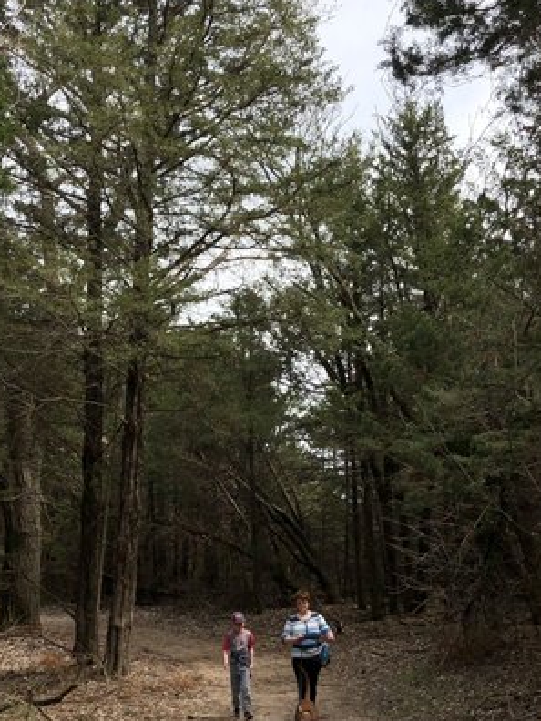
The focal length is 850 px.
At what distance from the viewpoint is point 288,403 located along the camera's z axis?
2518 centimetres

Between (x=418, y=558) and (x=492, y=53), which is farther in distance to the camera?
(x=418, y=558)

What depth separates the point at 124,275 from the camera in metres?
11.4

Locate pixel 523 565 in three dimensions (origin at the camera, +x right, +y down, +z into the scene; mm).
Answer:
(3741, 3033, 12589)

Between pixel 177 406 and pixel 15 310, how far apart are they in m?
7.44

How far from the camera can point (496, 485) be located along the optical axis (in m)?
12.1

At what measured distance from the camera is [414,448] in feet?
43.1

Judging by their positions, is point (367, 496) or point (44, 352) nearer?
point (44, 352)

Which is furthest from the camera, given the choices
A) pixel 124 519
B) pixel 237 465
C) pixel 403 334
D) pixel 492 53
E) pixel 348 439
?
pixel 237 465

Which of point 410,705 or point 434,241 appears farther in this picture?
point 434,241

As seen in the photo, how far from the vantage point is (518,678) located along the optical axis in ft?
39.0

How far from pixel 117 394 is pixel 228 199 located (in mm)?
4536

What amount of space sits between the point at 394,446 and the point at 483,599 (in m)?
3.44

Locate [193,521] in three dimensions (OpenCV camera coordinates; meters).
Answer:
(-3.14, 6.62, 34.54)

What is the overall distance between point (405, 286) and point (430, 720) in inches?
538

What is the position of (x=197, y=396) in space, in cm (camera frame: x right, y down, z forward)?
(-141, 69, 1631)

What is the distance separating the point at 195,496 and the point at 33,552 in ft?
49.5

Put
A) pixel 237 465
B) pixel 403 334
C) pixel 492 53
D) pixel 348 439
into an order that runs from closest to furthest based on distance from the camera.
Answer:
pixel 492 53 < pixel 403 334 < pixel 348 439 < pixel 237 465

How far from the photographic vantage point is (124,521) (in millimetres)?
13561

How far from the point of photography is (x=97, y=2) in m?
13.3

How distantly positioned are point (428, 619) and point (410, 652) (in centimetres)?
292

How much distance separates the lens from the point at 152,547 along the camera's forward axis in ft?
119

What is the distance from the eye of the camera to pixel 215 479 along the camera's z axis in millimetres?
30070
